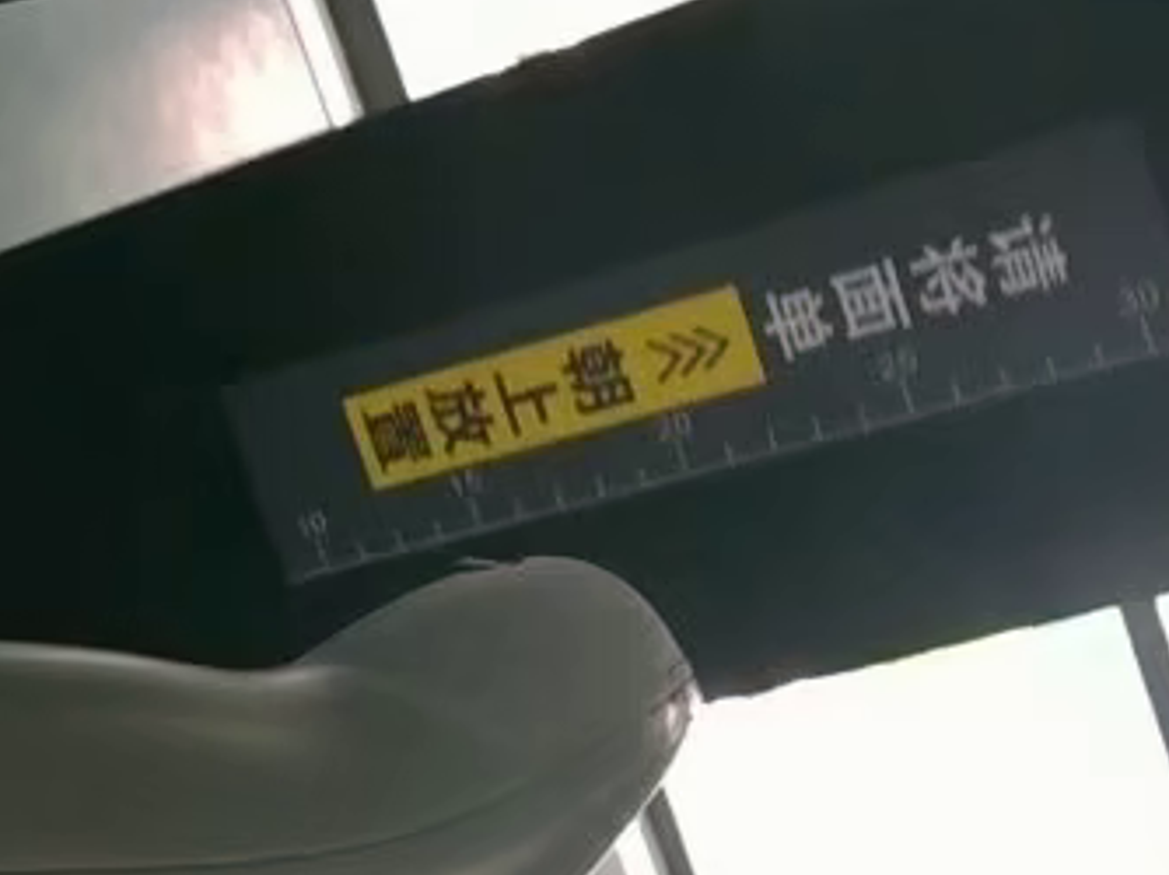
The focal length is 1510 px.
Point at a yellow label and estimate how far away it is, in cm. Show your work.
Location: (652, 358)
Opposite edges: (358, 446), (751, 334)
Apparent size = √((751 − 358)² + (446 − 334)²) = 409 px
Actual size ≈ 8.5 cm
Distance = focal length × actual size ÷ apparent size = 1510 × 8.5 ÷ 409 = 31.4 cm
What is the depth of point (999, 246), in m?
0.277
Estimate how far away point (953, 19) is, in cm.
27.4
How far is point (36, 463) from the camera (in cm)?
33.1
